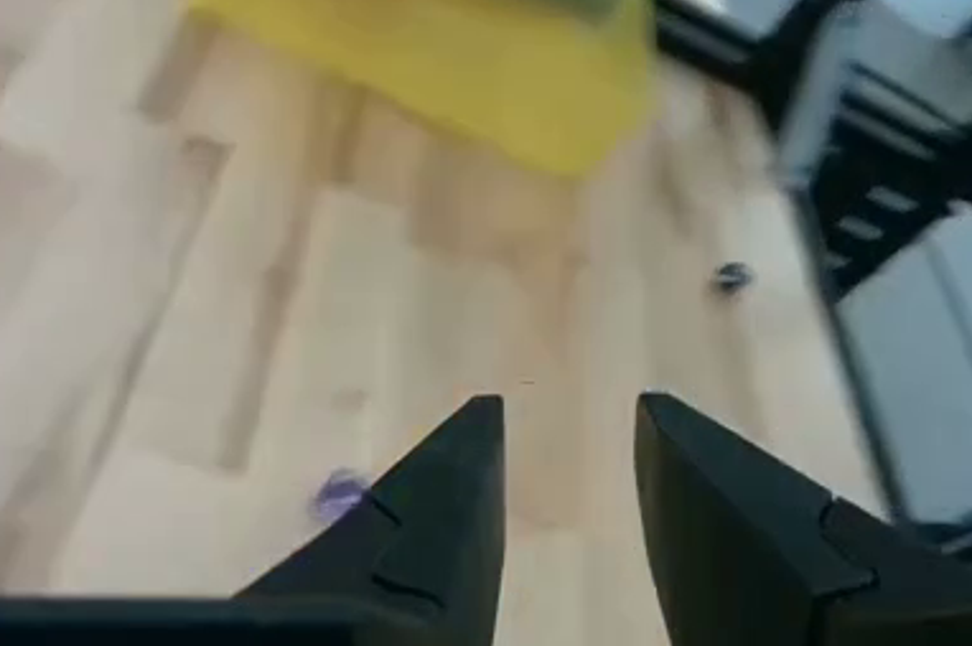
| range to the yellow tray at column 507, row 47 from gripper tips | 33.1 cm. |
